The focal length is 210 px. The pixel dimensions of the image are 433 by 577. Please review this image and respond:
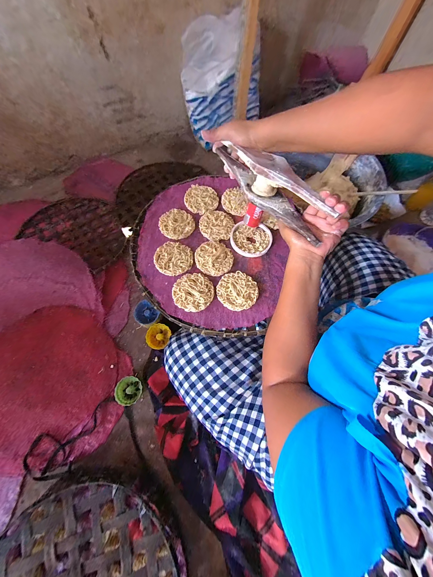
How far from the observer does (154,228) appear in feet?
1.450

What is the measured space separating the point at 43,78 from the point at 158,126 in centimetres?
35.3

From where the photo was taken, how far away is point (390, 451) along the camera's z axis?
129mm

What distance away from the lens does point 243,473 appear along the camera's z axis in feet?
1.423

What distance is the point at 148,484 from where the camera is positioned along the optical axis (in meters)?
0.428

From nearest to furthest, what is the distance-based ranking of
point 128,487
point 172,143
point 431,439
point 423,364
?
point 431,439 < point 423,364 < point 128,487 < point 172,143

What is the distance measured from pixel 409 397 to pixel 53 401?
0.666m

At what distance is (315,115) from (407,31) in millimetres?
1130

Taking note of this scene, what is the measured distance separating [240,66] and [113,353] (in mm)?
917

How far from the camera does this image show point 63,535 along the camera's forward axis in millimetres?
385

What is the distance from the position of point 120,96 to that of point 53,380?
90.7 cm

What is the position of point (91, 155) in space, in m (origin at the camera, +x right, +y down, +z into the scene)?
(-0.486, -0.518, 0.800)

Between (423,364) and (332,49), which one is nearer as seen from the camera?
(423,364)

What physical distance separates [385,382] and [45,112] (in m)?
1.046

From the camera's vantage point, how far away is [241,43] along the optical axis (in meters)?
0.585

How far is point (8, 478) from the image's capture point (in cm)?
44.7

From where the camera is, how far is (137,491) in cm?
40.9

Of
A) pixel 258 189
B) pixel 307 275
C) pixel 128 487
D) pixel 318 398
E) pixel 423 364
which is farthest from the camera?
pixel 128 487

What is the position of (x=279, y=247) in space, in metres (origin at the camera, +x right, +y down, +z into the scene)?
(0.133, -0.088, 0.438)

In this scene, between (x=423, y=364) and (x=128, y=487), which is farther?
(x=128, y=487)

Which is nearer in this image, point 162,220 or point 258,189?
point 258,189

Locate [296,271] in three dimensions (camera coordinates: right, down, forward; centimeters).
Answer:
(12.7, -2.7, 32.4)

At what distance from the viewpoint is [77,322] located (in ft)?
1.849
